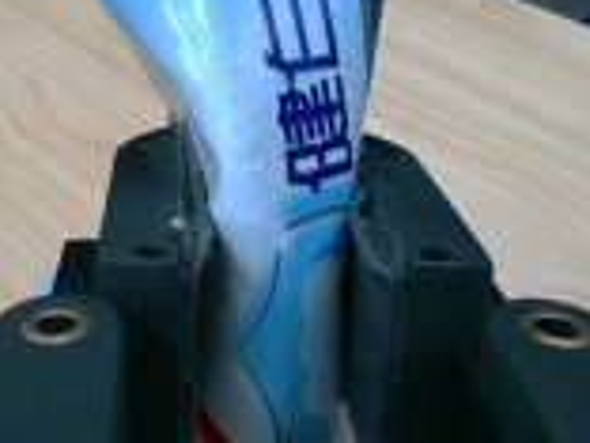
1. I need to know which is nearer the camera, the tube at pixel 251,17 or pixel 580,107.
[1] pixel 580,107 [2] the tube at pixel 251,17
2
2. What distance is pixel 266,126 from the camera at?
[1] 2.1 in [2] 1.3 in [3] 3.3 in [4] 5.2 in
3
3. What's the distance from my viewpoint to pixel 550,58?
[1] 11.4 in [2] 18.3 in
2
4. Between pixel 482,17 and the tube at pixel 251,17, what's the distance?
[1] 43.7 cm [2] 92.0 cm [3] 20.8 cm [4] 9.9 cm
1
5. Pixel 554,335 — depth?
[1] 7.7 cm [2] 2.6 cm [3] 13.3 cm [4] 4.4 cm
1
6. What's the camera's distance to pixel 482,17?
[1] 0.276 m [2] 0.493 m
2
